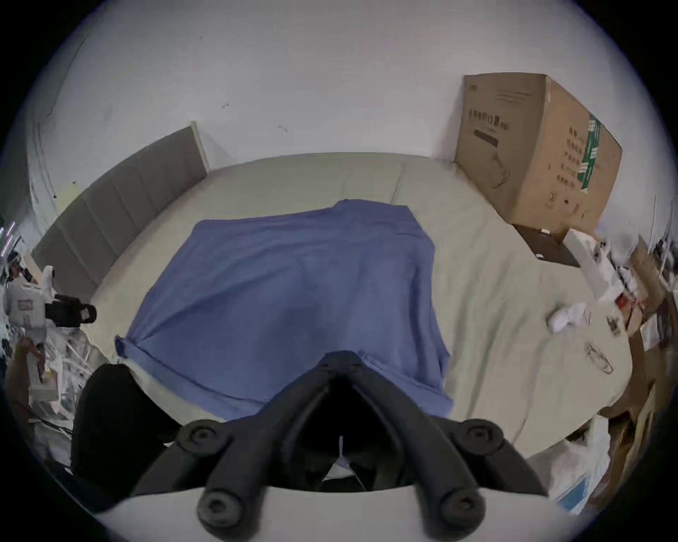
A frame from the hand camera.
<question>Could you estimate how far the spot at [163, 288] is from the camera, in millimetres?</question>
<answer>365 mm.</answer>
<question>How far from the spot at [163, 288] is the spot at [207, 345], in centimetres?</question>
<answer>24.5 cm.</answer>
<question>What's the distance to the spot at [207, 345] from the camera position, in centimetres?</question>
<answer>27.1 cm.</answer>
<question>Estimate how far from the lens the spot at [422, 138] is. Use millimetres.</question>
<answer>829 mm.</answer>
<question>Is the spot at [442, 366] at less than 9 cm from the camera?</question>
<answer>Nope.</answer>
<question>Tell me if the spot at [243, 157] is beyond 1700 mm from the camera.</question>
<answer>Nope.</answer>
